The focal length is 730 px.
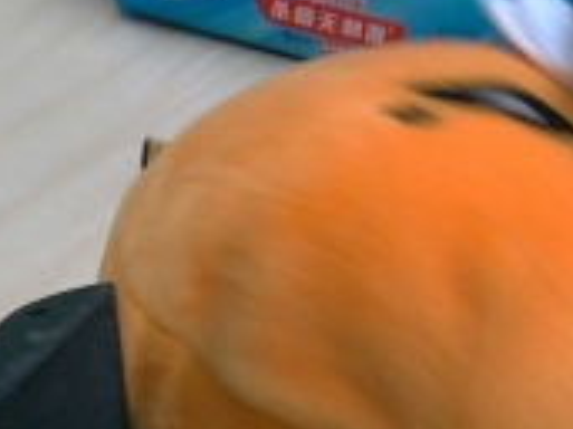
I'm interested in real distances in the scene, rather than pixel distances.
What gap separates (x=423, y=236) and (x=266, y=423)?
0.026 m

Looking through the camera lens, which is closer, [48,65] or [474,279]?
[474,279]

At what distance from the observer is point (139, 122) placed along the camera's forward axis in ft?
0.898

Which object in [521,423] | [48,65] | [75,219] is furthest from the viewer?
[48,65]

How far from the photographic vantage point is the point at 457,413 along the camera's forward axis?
68 millimetres

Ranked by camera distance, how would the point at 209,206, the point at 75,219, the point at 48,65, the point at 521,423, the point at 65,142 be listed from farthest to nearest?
the point at 48,65 > the point at 65,142 > the point at 75,219 > the point at 209,206 > the point at 521,423

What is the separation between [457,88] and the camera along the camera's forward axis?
103 mm

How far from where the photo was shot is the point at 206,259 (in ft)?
0.285

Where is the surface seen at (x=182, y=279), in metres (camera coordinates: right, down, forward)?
(-0.012, 0.008, 0.088)

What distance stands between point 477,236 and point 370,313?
14 mm

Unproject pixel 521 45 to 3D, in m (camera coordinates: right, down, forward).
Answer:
(0.038, -0.027, 0.116)

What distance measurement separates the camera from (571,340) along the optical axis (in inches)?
2.99

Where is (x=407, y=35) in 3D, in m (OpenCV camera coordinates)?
(0.049, -0.071, 0.291)

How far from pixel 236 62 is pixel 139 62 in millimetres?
39

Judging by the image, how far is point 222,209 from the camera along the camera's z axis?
0.088 meters

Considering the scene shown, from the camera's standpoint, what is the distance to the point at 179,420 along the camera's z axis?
0.084 meters

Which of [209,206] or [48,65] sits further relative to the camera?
[48,65]

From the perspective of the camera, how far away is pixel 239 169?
9.0 cm

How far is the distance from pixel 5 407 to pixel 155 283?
1.08 inches

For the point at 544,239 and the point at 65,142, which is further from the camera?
the point at 65,142

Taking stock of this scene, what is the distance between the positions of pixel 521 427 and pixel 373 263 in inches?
0.88

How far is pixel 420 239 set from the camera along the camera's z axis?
76mm
